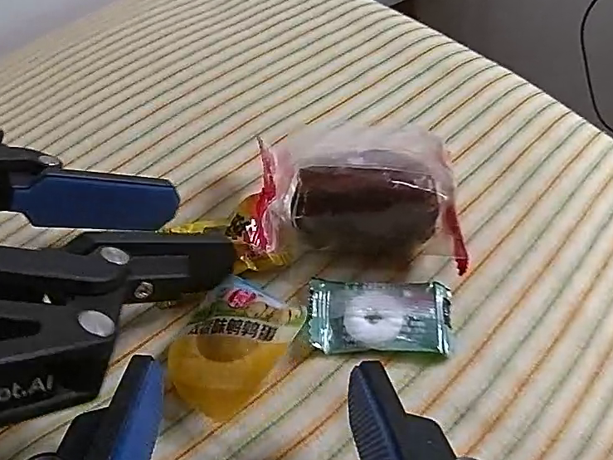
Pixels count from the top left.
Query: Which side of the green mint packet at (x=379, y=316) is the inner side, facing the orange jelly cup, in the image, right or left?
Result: left
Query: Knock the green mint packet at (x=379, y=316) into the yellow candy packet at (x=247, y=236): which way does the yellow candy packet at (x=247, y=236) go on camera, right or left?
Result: left
